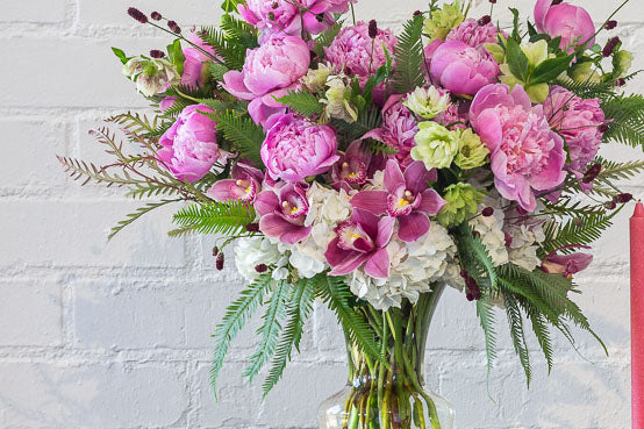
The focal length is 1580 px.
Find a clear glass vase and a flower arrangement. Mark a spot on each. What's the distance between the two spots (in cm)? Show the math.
Clear glass vase: pixel (388, 416), depth ≈ 157.6 cm
Flower arrangement: pixel (383, 169), depth ≈ 150.7 cm
Difference in the image plane ≈ 24.4 cm
Depth difference = 157.6 − 150.7 = 6.9 cm
Total distance = √(difference in the image plane² + depth difference²) = √(24.4² + 6.9²) = 25.4 cm
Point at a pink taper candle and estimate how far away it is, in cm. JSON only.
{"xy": [642, 344], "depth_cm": 157.4}
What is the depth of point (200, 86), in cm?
156.6
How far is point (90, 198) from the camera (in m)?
1.94
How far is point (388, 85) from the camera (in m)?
1.50
